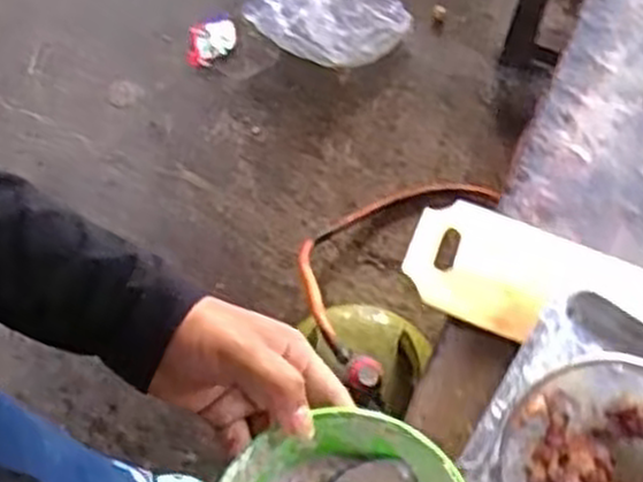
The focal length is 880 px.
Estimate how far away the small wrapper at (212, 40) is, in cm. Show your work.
Edges: (188, 43), (237, 43)
Actual size ≈ 8.8 cm
Size in the image = 237 − 188 = 49 px
Depth = focal length × actual size ÷ size in the image = 880 × 8.8 ÷ 49 = 158.0 cm
